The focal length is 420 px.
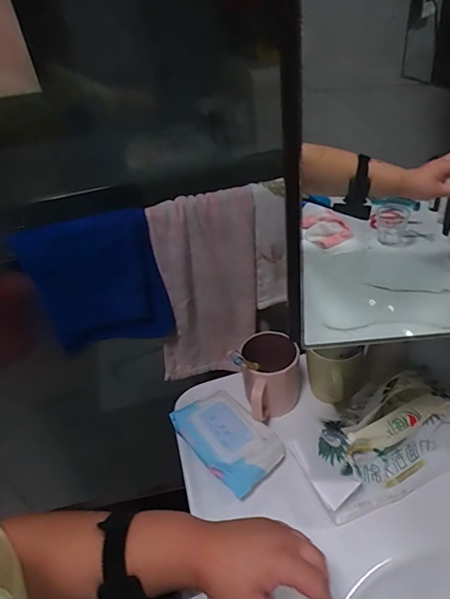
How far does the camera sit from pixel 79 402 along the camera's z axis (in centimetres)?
180.4

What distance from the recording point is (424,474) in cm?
54.1

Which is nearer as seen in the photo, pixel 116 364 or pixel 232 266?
pixel 232 266

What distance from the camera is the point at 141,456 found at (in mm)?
1827

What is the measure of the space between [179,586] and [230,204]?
1.371 ft

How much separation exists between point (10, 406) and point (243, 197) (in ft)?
5.20

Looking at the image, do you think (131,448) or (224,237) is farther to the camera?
(131,448)

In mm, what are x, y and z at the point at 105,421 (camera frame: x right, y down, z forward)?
(-496, 510, 1768)

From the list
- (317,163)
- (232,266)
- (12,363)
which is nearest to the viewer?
(232,266)

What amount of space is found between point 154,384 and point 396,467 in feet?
4.66

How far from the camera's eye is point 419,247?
966 millimetres

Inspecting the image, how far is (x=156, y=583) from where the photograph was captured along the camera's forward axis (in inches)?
13.56

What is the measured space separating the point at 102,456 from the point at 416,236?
153.8cm

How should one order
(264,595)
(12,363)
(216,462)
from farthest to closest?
(12,363) > (216,462) > (264,595)

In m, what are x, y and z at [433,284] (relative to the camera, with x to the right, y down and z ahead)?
(0.413, -0.030, 0.841)

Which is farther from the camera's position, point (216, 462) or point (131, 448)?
point (131, 448)

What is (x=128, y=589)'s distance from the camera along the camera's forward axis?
35.3 centimetres

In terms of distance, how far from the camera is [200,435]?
0.58m

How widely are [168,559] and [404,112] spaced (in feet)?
3.98

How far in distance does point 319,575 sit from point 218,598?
85mm

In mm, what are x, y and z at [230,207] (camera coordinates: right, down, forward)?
(7, -121, 556)

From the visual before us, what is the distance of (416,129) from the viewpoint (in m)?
1.18

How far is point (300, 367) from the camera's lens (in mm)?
633
